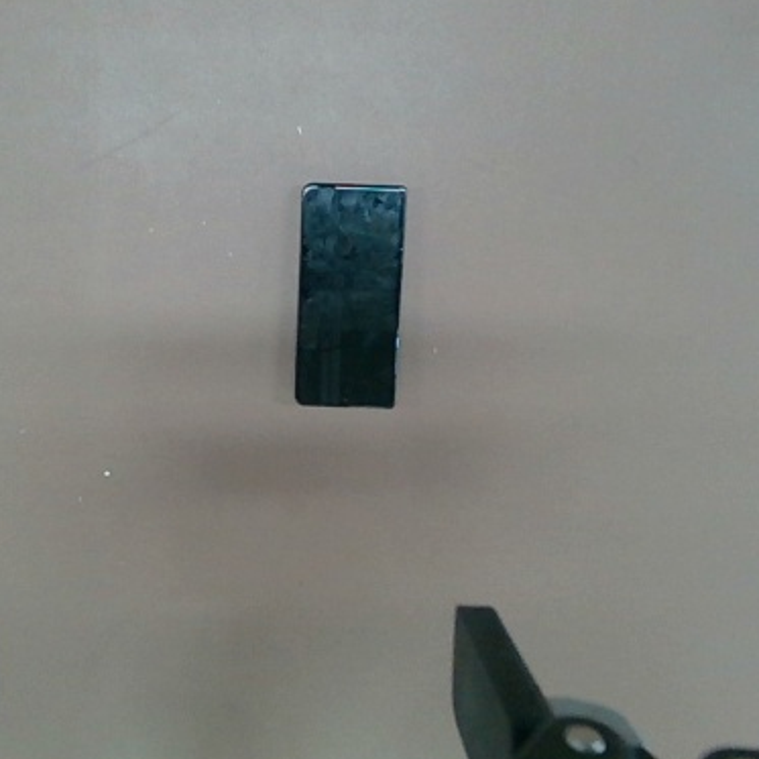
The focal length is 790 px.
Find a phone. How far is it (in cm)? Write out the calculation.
Pixel: (351, 222)
Edges: (347, 404), (354, 185)
Size in the image = sqrt((354 - 347)^2 + (404 - 185)^2) = 219 px
True size: about 15.7 cm
Depth = focal length * true size / size in the image = 790 * 15.7 / 219 = 56.6 cm
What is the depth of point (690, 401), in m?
0.57
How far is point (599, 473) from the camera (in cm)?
58.5
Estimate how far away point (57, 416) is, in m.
0.58
